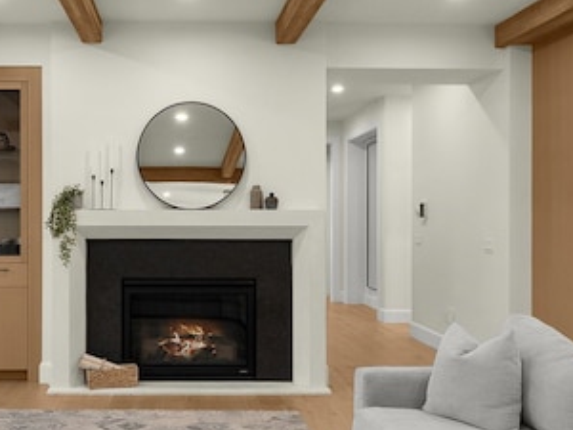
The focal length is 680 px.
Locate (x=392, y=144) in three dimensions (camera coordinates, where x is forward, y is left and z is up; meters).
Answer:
(8.97, -1.31, 0.90)

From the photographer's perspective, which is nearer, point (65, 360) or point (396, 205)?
point (65, 360)

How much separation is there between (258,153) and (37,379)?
247 centimetres

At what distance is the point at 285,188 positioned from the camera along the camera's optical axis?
5.26 meters

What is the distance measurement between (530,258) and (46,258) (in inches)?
149

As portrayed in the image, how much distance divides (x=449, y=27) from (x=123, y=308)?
3368 mm

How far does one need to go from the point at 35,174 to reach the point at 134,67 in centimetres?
114

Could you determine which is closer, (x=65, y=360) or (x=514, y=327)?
(x=514, y=327)

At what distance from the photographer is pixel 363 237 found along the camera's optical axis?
10359 millimetres

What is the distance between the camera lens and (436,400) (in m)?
2.96

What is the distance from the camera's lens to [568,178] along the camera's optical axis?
5.14 metres

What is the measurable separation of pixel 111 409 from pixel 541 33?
407 centimetres

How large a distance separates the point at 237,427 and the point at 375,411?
143cm

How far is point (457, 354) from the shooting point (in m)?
2.96

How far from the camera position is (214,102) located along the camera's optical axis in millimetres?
5173

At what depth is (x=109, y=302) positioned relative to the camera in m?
5.11

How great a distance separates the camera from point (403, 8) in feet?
16.6

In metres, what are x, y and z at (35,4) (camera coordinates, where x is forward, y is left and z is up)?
(4.60, 1.77, 1.49)

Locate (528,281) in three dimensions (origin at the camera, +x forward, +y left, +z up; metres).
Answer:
(5.63, -1.85, -0.53)

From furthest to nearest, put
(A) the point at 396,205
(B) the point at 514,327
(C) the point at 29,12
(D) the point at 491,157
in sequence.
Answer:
(A) the point at 396,205 > (D) the point at 491,157 > (C) the point at 29,12 > (B) the point at 514,327

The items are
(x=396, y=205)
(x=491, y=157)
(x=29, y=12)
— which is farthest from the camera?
(x=396, y=205)

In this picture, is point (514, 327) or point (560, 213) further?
point (560, 213)

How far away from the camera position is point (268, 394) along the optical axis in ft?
16.5
